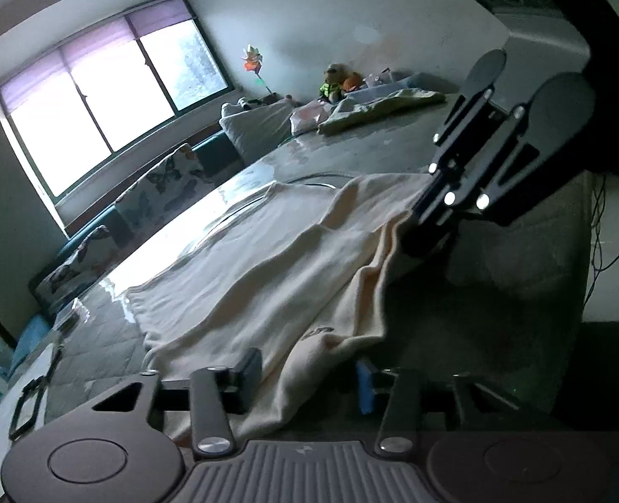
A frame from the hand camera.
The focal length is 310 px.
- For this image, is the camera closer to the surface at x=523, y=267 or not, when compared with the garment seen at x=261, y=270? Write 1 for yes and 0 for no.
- 1
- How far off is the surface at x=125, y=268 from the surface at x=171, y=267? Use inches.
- 8.2 in.
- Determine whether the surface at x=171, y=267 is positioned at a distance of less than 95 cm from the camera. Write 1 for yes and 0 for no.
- 1
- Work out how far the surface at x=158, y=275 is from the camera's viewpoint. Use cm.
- 39.0 cm.
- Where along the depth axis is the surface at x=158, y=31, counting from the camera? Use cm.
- 219.4 cm.
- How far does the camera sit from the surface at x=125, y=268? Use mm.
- 525 mm.
